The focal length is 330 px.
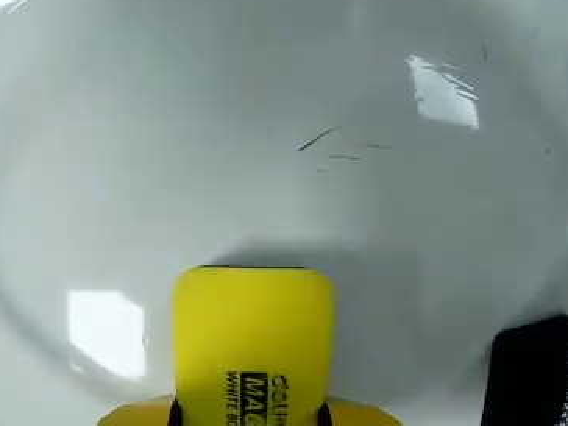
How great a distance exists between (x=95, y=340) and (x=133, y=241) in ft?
0.153

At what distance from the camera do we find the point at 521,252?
138 mm

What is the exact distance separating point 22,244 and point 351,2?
206mm

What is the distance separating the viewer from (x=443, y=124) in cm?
14.3

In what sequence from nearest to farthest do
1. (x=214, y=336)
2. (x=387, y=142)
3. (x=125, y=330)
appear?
(x=214, y=336), (x=125, y=330), (x=387, y=142)

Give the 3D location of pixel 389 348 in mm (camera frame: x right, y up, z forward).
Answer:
(46, -55, 125)

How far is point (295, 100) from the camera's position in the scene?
0.137m

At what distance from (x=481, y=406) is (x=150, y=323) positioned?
0.165 m

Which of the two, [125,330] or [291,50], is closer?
[125,330]

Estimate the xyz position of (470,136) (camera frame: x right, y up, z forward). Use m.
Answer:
(0.094, 0.041, 0.144)

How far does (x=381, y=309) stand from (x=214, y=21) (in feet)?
0.504

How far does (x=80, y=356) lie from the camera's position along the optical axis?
113mm

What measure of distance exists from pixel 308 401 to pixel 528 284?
0.135 m

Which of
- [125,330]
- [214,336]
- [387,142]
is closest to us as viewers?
[214,336]

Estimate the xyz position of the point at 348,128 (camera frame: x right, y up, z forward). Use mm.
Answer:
(28, 37, 137)

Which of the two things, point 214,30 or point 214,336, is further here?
point 214,30

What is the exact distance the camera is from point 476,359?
12.8 cm

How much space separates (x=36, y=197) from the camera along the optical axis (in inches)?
4.76

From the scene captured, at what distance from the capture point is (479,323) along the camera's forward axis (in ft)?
0.428

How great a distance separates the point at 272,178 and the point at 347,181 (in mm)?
31

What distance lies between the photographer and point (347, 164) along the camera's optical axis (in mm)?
135

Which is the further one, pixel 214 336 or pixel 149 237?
pixel 149 237

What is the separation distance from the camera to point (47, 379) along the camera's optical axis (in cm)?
10.9
